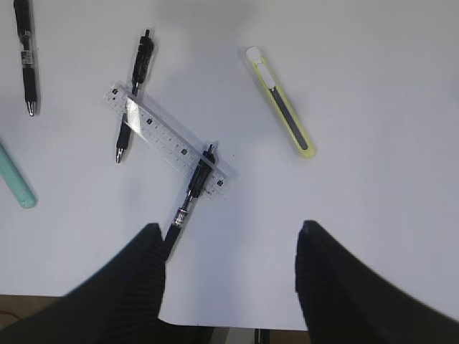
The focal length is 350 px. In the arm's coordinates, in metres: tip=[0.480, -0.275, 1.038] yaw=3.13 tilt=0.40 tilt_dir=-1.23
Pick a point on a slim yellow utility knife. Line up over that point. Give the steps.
Slim yellow utility knife: pixel (275, 92)
Going straight down, the gripper lands at: (257, 170)
Offset right in the image ≈ 0.018 m
Offset up in the image ≈ 0.080 m
Image right, in the arm's axes = (cos(yaw), sin(yaw)) = (cos(3.13), sin(3.13)) = (-1.000, 0.012)
Image up, in the arm's axes = (-sin(yaw), cos(yaw)) = (-0.012, -1.000)
Move = offset right × image right + offset up × image up = 0.018 × (-1.000, 0.012) + 0.080 × (-0.012, -1.000) = (-0.019, -0.080) m
New position = tip + move = (0.480, -0.275) + (-0.019, -0.080) = (0.461, -0.355) m
Distance to move = √((-0.019)² + (-0.080)²) = 0.082 m
Lined up already (within 0.02 m)? 0.082 ≥ 0.02, so no
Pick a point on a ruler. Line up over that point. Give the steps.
Ruler: pixel (152, 123)
Going straight down, the gripper lands at: (257, 170)
Offset right in the image ≈ -0.110 m
Offset up in the image ≈ 0.050 m
Image right, in the arm's axes = (cos(yaw), sin(yaw)) = (cos(3.13), sin(3.13)) = (-1.000, 0.012)
Image up, in the arm's axes = (-sin(yaw), cos(yaw)) = (-0.012, -1.000)
Move = offset right × image right + offset up × image up = -0.110 × (-1.000, 0.012) + 0.050 × (-0.012, -1.000) = (0.109, -0.051) m
New position = tip + move = (0.480, -0.275) + (0.109, -0.051) = (0.589, -0.326) m
Distance to move = √(0.109² + (-0.051)²) = 0.120 m
Lined up already (within 0.02 m)? 0.120 ≥ 0.02, so no
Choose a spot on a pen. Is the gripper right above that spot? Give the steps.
Pen: pixel (23, 10)
Going straight down, the gripper lands at: (257, 170)
Offset right in the image ≈ -0.263 m
Offset up in the image ≈ 0.178 m
Image right, in the arm's axes = (cos(yaw), sin(yaw)) = (cos(3.13), sin(3.13)) = (-1.000, 0.012)
Image up, in the arm's axes = (-sin(yaw), cos(yaw)) = (-0.012, -1.000)
Move = offset right × image right + offset up × image up = -0.263 × (-1.000, 0.012) + 0.178 × (-0.012, -1.000) = (0.261, -0.181) m
New position = tip + move = (0.480, -0.275) + (0.261, -0.181) = (0.741, -0.456) m
Distance to move = √(0.261² + (-0.181)²) = 0.318 m
Lined up (within 0.02 m)? 0.318 ≥ 0.02, so no
